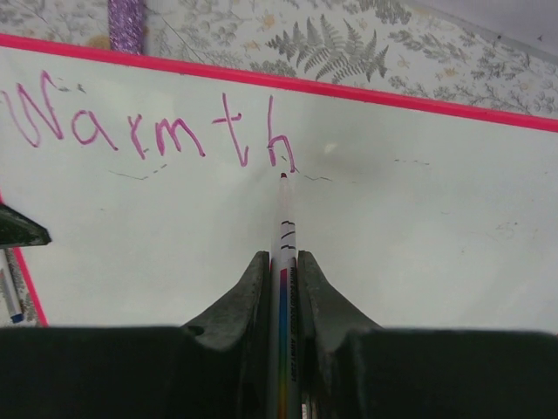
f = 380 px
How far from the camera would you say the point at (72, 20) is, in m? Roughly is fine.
0.49 m
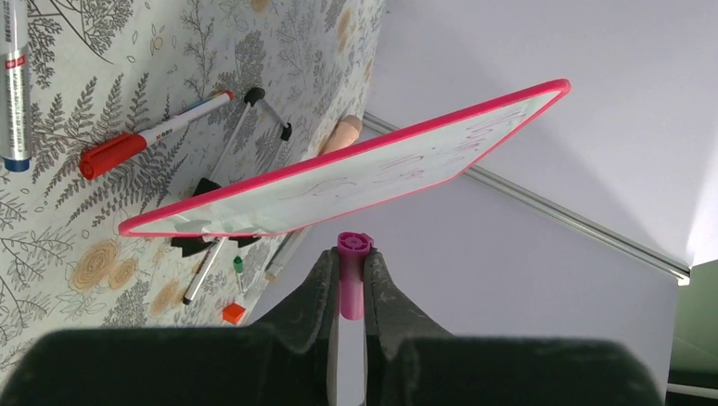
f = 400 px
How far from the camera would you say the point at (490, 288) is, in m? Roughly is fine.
0.99 m
